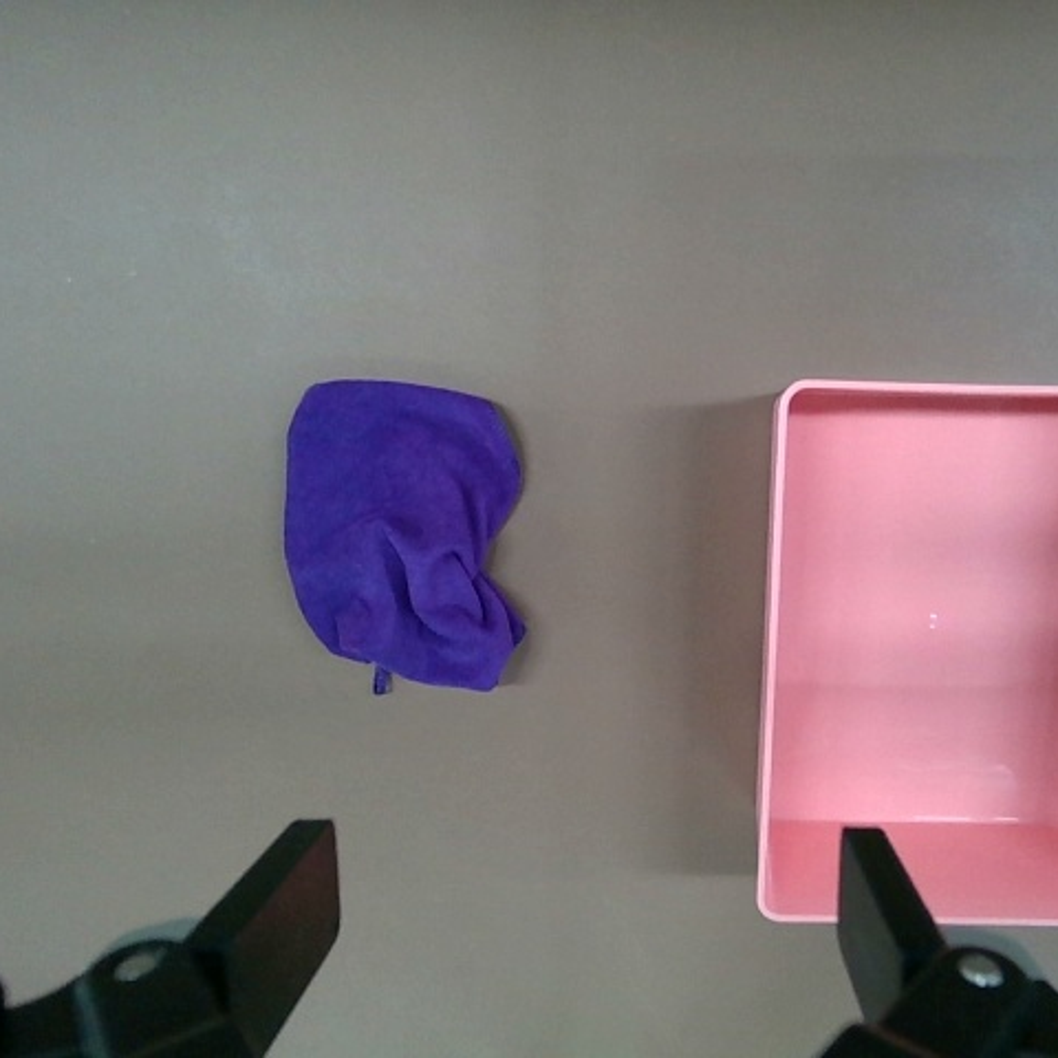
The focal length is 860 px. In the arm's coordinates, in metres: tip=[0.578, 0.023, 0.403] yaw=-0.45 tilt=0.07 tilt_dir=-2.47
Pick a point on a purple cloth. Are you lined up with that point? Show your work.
Purple cloth: at (400, 468)
Spot straight below the gripper: (648, 514)
Error right in the picture ~ -0.158 m
Error up in the picture ~ 0.033 m
Picture right, in the arm's axes = (cos(yaw), sin(yaw)) = (cos(-0.45), sin(-0.45)) = (0.900, -0.435)
Picture up, in the arm's axes = (-sin(yaw), cos(yaw)) = (0.435, 0.900)
Move = error right * picture right + error up * picture up = -0.158 * (0.900, -0.435) + 0.033 * (0.435, 0.900) = (-0.128, 0.098) m
Goal = tip + move = (0.578, 0.023) + (-0.128, 0.098) = (0.450, 0.121) m
Distance to move = sqrt((-0.128)**2 + 0.098**2) = 0.161 m
Lined up (within 0.02 m)? 0.161 >= 0.02, so no
